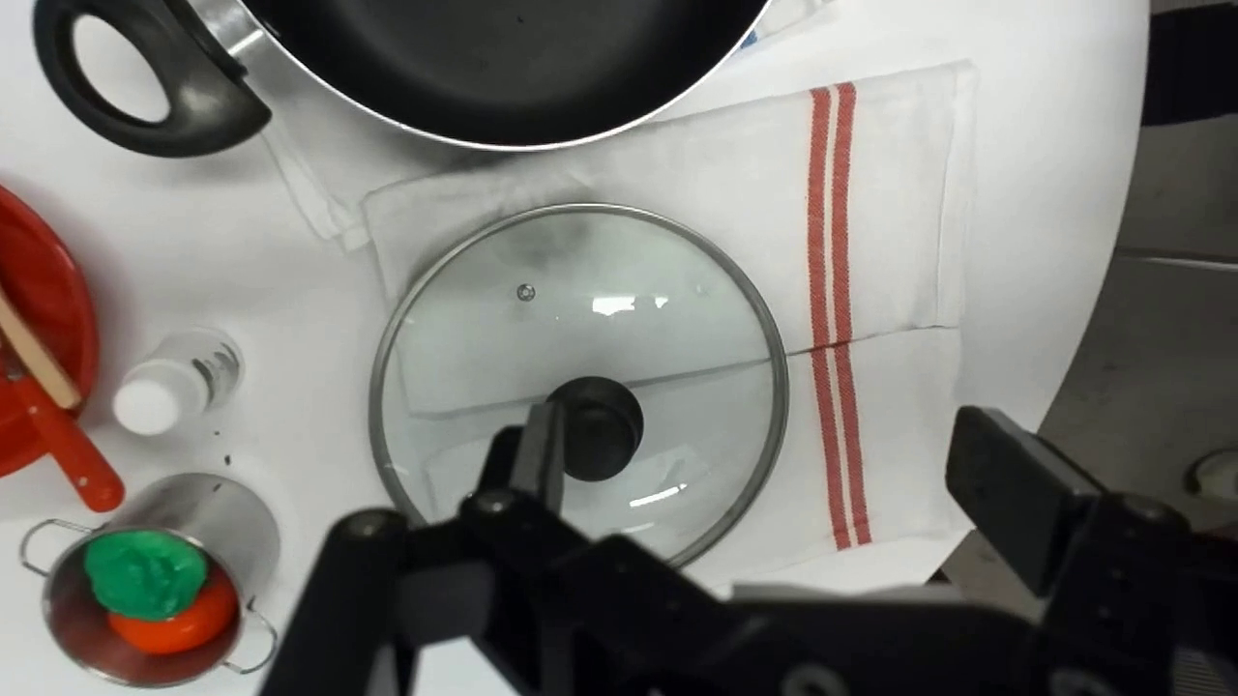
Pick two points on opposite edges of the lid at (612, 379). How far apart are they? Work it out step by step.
Actual size: about 24.3 cm
Edges: (382, 342), (786, 407)
Apparent size = sqrt((786 - 382)^2 + (407 - 342)^2) = 409 px
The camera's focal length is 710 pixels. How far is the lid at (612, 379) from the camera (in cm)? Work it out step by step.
Distance = focal length * actual size / apparent size = 710 * 24.3 / 409 = 42.2 cm
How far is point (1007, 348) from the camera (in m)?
0.46
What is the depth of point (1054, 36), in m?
0.42
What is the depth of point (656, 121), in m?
0.40
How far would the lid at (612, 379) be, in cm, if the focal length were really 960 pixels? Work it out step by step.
Distance = focal length * actual size / apparent size = 960 * 24.3 / 409 = 57.0 cm
